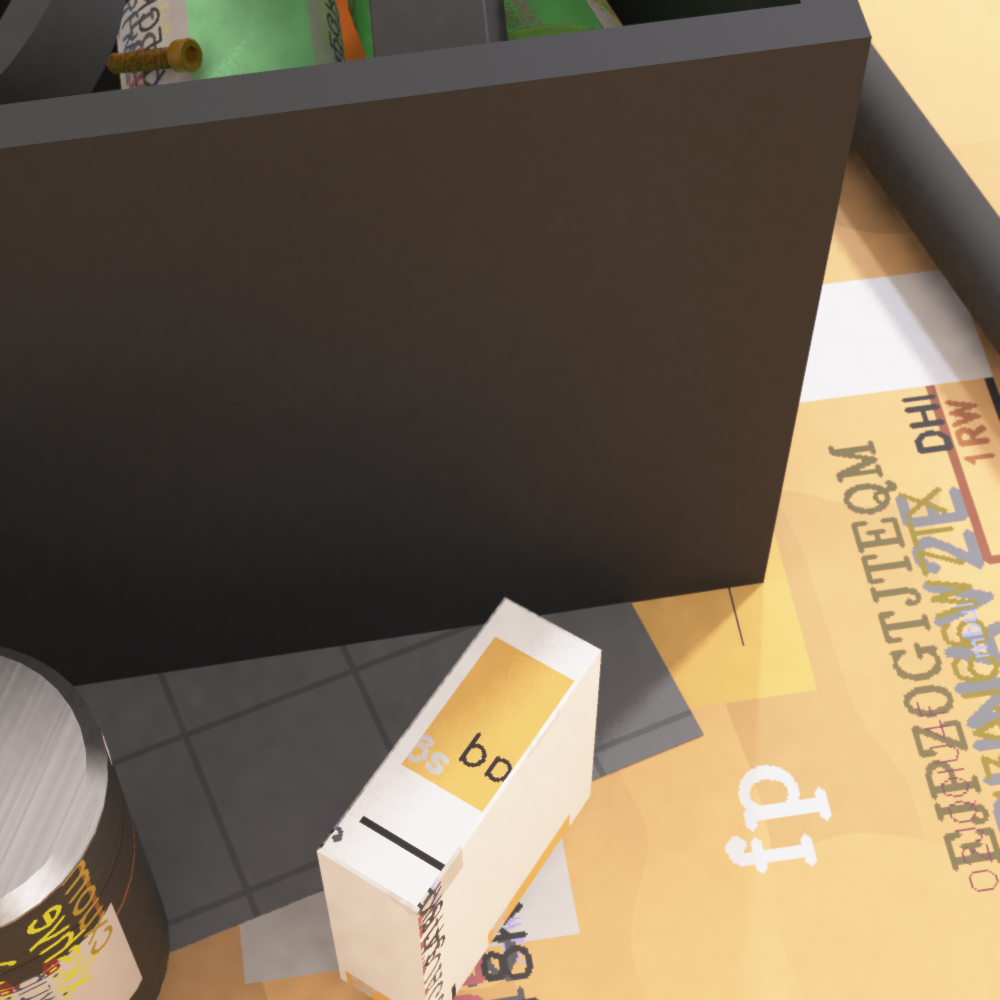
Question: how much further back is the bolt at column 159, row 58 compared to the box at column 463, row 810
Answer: 95 millimetres farther.

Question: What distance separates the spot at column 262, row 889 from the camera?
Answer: Looks like 565 millimetres.

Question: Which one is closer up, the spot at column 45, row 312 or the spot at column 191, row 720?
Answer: The spot at column 45, row 312 is closer.

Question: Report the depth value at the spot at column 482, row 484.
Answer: Depth: 548 millimetres.

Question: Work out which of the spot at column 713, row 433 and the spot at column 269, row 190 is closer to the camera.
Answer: The spot at column 269, row 190 is nearer the lens.

